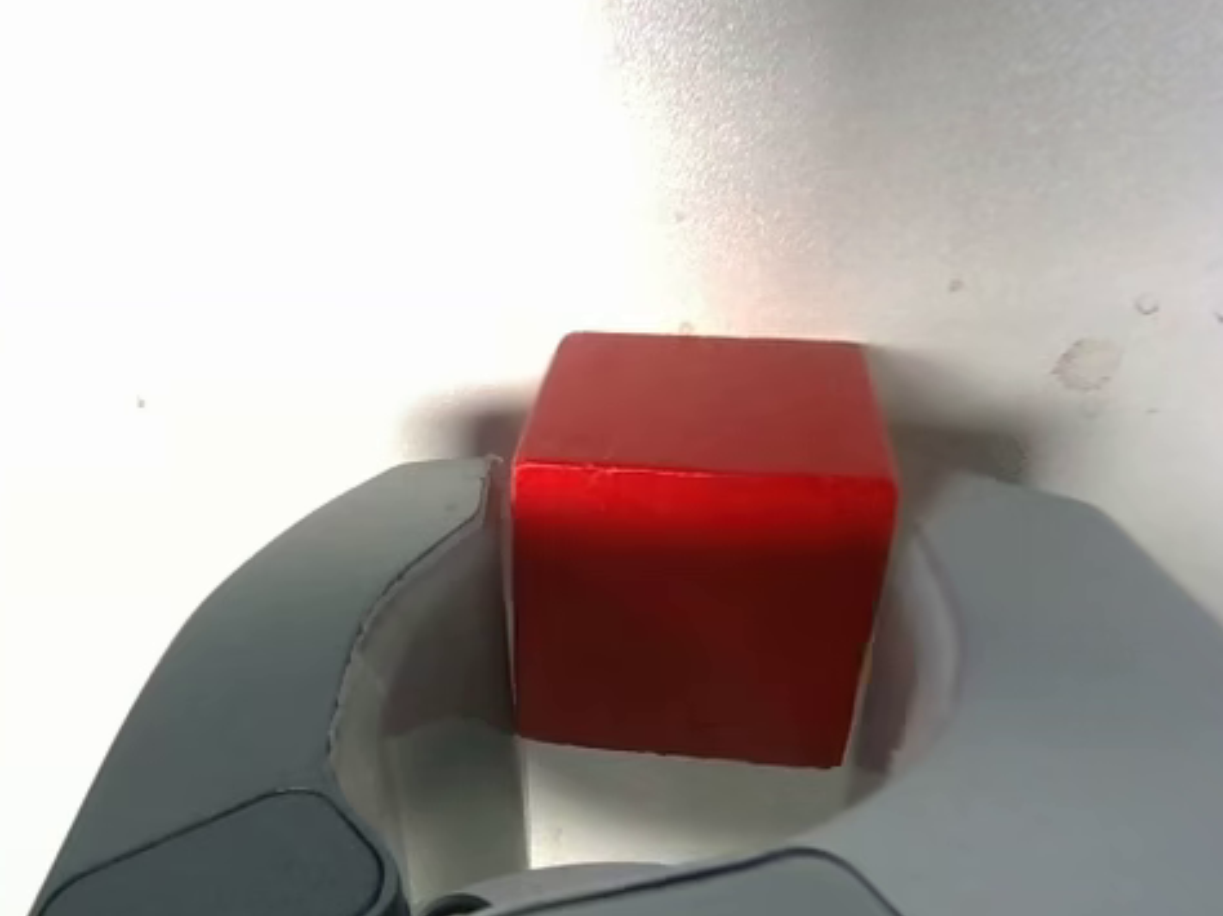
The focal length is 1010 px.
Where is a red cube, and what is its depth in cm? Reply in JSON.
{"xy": [703, 481], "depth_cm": 10.0}
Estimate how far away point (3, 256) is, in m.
0.146
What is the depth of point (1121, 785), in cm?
6.6
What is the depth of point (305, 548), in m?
0.106
